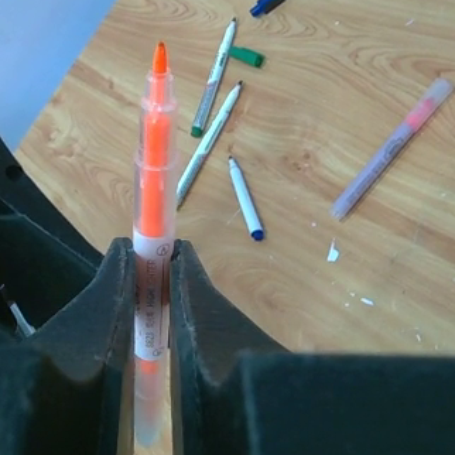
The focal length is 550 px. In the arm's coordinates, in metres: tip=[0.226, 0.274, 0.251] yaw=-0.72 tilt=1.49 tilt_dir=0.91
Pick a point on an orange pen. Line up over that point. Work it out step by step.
Orange pen: at (156, 157)
Going straight down, the gripper lands at: (413, 408)
Gap right in the image ≈ 0.029 m (as if seen from straight overhead; perspective puts the point's pixel left of the landing spot)
Gap up in the image ≈ 0.000 m
Image right, in the arm's axes = (cos(yaw), sin(yaw)) = (cos(-0.72), sin(-0.72)) = (0.752, -0.659)
Image up, in the arm's axes = (-sin(yaw), cos(yaw)) = (0.659, 0.752)
Move = gap right × image right + gap up × image up = 0.029 × (0.752, -0.659) + 0.000 × (0.659, 0.752) = (0.022, -0.019) m
Target = tip + move = (0.226, 0.274) + (0.022, -0.019) = (0.248, 0.255) m
Distance to move = √(0.022² + (-0.019)²) = 0.029 m
Lined up before the move (within 0.02 m)? 0.029 ≥ 0.02, so no
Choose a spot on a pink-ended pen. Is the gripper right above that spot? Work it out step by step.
Pink-ended pen: at (441, 89)
Going straight down, the gripper lands at: (413, 408)
Gap right in the image ≈ 0.073 m
Gap up in the image ≈ 0.193 m
Image right, in the arm's axes = (cos(yaw), sin(yaw)) = (cos(-0.72), sin(-0.72)) = (0.752, -0.659)
Image up, in the arm's axes = (-sin(yaw), cos(yaw)) = (0.659, 0.752)
Move = gap right × image right + gap up × image up = 0.073 × (0.752, -0.659) + 0.193 × (0.659, 0.752) = (0.182, 0.097) m
Target = tip + move = (0.226, 0.274) + (0.182, 0.097) = (0.408, 0.371) m
Distance to move = √(0.182² + 0.097²) = 0.206 m
Lined up (within 0.02 m)? 0.206 ≥ 0.02, so no
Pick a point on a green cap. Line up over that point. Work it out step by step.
Green cap: at (240, 54)
Going straight down, the gripper lands at: (413, 408)
Gap right in the image ≈ -0.072 m
Gap up in the image ≈ 0.323 m
Image right, in the arm's axes = (cos(yaw), sin(yaw)) = (cos(-0.72), sin(-0.72)) = (0.752, -0.659)
Image up, in the arm's axes = (-sin(yaw), cos(yaw)) = (0.659, 0.752)
Move = gap right × image right + gap up × image up = -0.072 × (0.752, -0.659) + 0.323 × (0.659, 0.752) = (0.159, 0.290) m
Target = tip + move = (0.226, 0.274) + (0.159, 0.290) = (0.385, 0.564) m
Distance to move = √(0.159² + 0.290²) = 0.331 m
Lined up before the move (within 0.02 m)? 0.331 ≥ 0.02, so no
